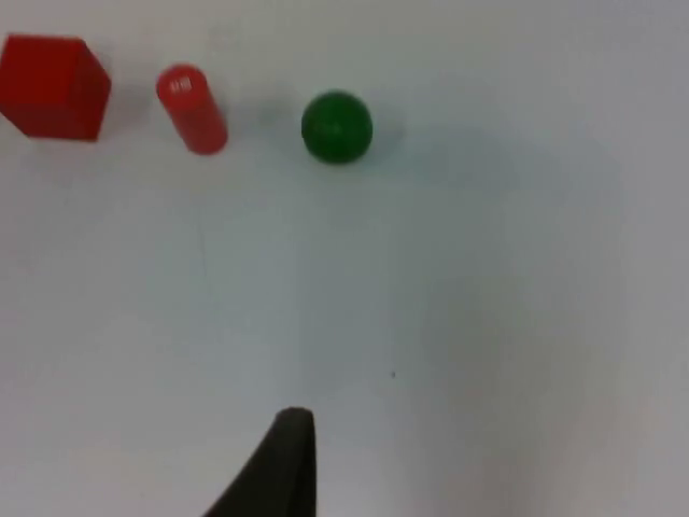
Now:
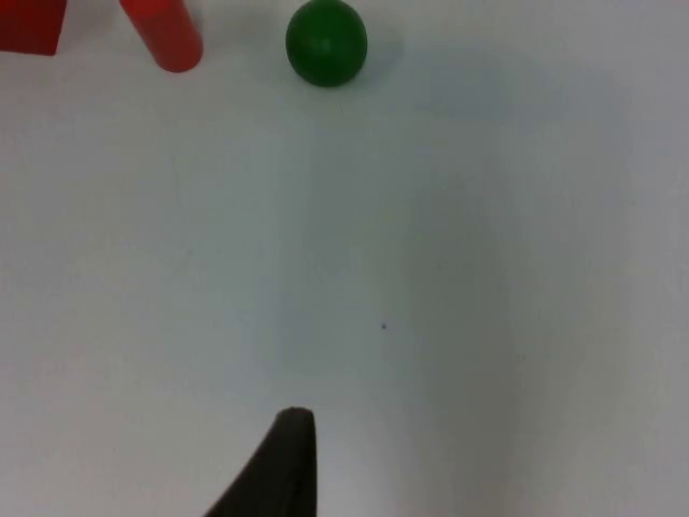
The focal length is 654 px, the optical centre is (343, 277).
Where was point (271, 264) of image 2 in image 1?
[288, 323]
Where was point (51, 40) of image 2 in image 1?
[93, 128]
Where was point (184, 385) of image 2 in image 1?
[208, 435]
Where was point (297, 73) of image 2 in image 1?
[311, 153]
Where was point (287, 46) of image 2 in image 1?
[303, 131]
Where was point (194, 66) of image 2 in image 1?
[220, 149]
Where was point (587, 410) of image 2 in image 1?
[585, 457]
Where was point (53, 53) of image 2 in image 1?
[95, 139]
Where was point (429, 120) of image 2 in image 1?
[429, 192]
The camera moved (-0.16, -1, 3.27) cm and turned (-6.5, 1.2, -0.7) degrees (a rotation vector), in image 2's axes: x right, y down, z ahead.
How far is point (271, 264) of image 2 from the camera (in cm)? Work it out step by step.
Match in image 1: (288, 323)
Lens distortion: small
Without the rotation = (288, 323) rotated by (6.5, -1.2, 0.7) degrees = (274, 248)
Disparity in y = 248 - 264 = -16 px
Pixels from centre = 248 - 277 = -29 px
Depth = (focal length * move down - pixels from centre * move ahead) / disparity = (654 * (-1) - (-29) * 3.27) / (-16) = (-654 - (-94.83)) / (-16) = -559.17 / (-16) = 34.9 cm
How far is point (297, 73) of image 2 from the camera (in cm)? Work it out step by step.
Match in image 1: (311, 153)
Lens distortion: small
Without the rotation = (311, 153) rotated by (6.5, -1.2, 0.7) degrees = (298, 73)
Disparity in x = 298 - 297 = 1 px, too small to triangulate
Estimated depth ~ 35.9 cm
